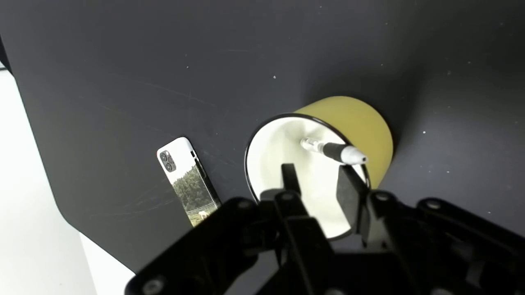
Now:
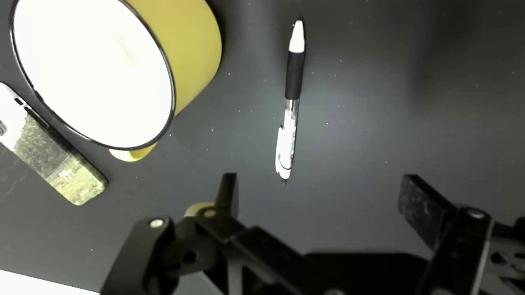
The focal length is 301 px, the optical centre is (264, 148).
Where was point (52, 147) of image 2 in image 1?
[203, 192]
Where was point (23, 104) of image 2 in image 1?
[194, 156]
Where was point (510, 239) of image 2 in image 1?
on the gripper
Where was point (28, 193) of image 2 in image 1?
[166, 214]
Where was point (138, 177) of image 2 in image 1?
hidden
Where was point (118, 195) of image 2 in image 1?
hidden
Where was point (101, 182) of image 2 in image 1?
hidden
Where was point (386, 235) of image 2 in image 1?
out of view
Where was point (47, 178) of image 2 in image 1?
[188, 211]
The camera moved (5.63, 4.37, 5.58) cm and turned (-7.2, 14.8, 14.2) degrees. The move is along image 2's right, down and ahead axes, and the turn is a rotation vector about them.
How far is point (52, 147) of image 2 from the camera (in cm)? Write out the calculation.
Same point in image 1: (203, 192)
Lens distortion: small
Corrected for the turn = (203, 192) rotated by (7.2, -14.8, -14.2) degrees = (127, 181)
Shift in x = 127 − 52 = 75 px
Pixels from centre = 127 − 264 = -137 px
Depth = (focal length × move right − pixels from centre × move ahead) ÷ shift = (301 × 5.63 − (-137) × 5.58) ÷ 75 = (1694.63 − (-764.46)) ÷ 75 = 2459.09 ÷ 75 = 32.8 cm
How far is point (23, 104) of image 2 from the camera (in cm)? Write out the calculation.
Same point in image 1: (194, 156)
Lens distortion: small
Corrected for the turn = (194, 156) rotated by (7.2, -14.8, -14.2) degrees = (105, 146)
Shift in x = 105 − 23 = 82 px
Pixels from centre = 105 − 264 = -159 px
Depth = (focal length × move right − pixels from centre × move ahead) ÷ shift = (301 × 5.63 − (-159) × 5.58) ÷ 82 = (1694.63 − (-887.22)) ÷ 82 = 2581.85 ÷ 82 = 31.5 cm
